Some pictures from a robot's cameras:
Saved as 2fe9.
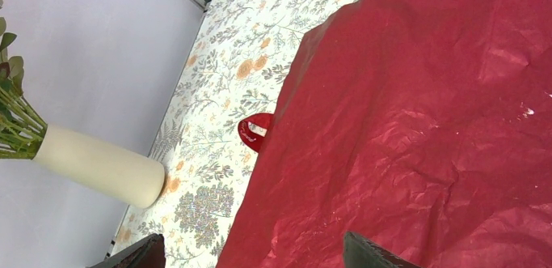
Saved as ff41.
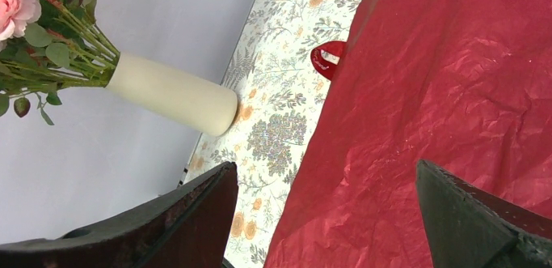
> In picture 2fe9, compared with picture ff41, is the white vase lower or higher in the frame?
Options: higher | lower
lower
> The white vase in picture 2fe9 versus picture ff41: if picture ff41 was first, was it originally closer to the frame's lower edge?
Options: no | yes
no
